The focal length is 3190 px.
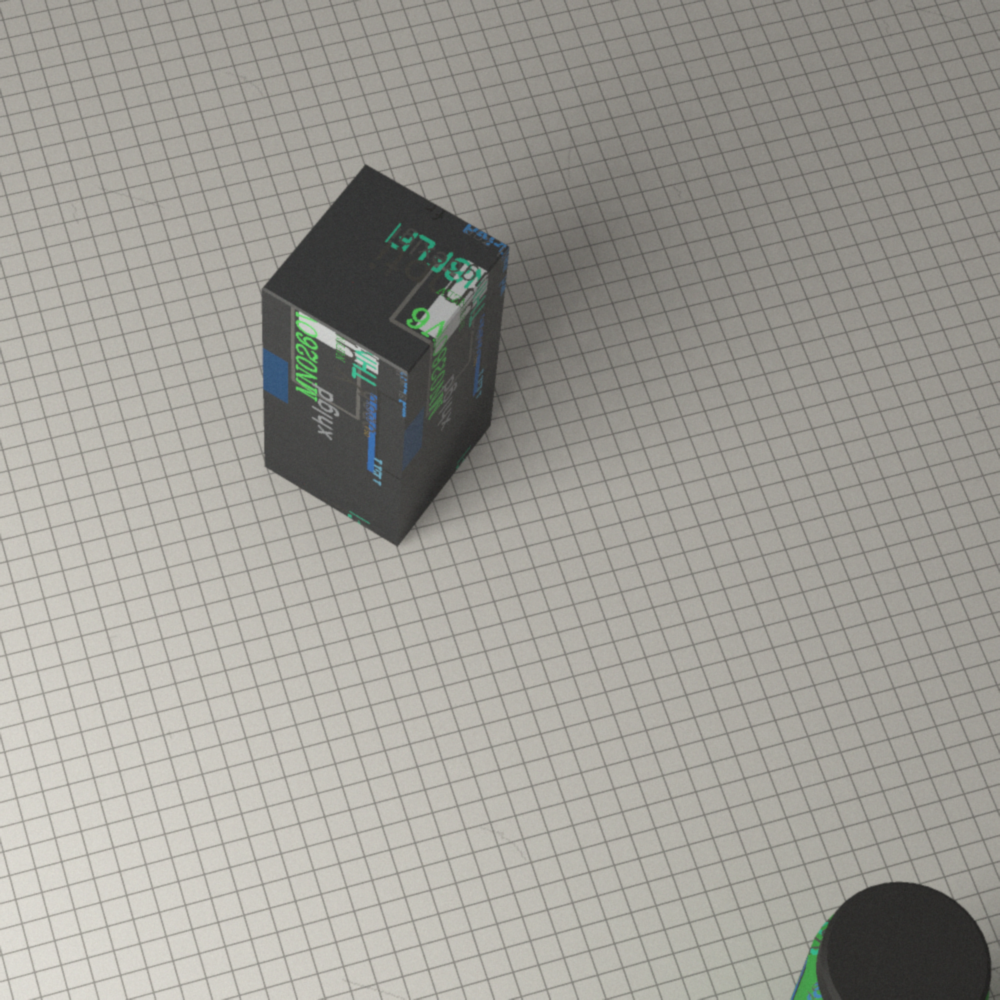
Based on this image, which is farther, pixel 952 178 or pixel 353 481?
pixel 952 178

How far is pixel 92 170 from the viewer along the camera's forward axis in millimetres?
1367

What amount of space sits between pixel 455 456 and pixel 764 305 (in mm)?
158

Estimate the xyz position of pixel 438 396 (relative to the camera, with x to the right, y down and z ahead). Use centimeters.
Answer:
(-2.4, -4.0, 122.1)

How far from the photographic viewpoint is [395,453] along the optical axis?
1.223 m

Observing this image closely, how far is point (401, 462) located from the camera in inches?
48.26

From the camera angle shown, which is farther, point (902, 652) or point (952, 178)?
point (952, 178)

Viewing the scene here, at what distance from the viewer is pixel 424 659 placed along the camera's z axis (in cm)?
126.3

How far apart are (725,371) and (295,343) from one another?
218 mm

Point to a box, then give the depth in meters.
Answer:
[381,353], 1.172 meters

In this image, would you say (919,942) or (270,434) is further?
(270,434)

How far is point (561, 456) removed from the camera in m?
1.311

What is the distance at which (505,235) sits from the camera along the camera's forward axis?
4.469 ft

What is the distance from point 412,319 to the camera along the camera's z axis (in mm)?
1180

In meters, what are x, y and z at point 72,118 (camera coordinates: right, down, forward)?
(-0.185, -0.165, 1.379)

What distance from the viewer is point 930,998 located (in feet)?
3.608

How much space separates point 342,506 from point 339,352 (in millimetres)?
116

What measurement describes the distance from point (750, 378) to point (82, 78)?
32.0 centimetres
